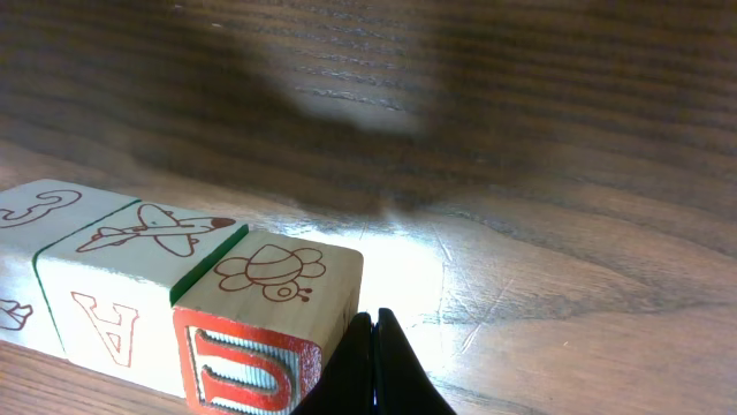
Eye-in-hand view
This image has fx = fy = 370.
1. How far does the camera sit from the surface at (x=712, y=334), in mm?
Looks like 114 millimeters.
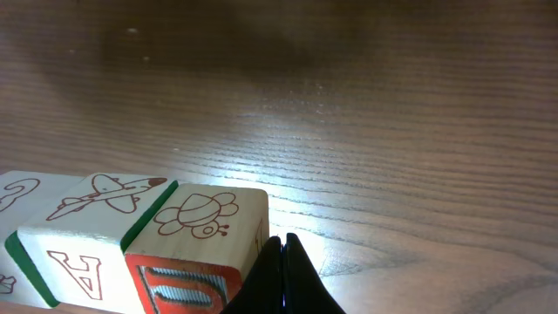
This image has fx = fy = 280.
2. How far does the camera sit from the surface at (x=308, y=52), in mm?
Looks like 158 millimeters.
